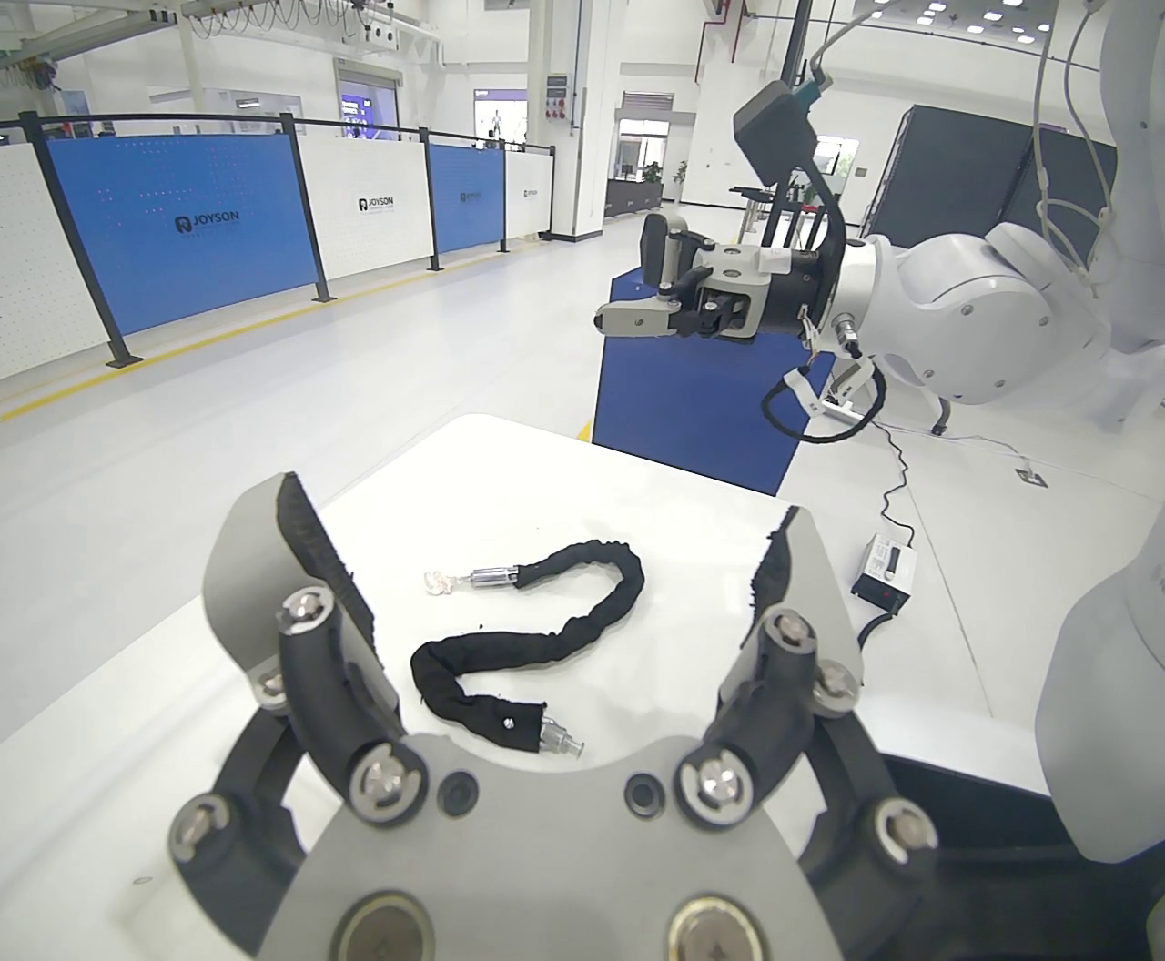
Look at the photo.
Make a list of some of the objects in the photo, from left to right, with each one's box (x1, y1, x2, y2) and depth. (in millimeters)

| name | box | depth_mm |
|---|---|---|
| blue barrier panel | [49, 135, 317, 334] | 2055 |
| white barrier panel | [299, 130, 433, 278] | 3152 |
| black fabric-covered chain lock | [410, 540, 644, 756] | 368 |
| blue barrier panel | [430, 146, 504, 253] | 3950 |
| white barrier panel | [505, 151, 553, 238] | 4620 |
| blue barrier panel | [593, 269, 833, 494] | 825 |
| white power adapter box | [852, 534, 917, 614] | 1213 |
| black partition screen | [863, 106, 1116, 257] | 2462 |

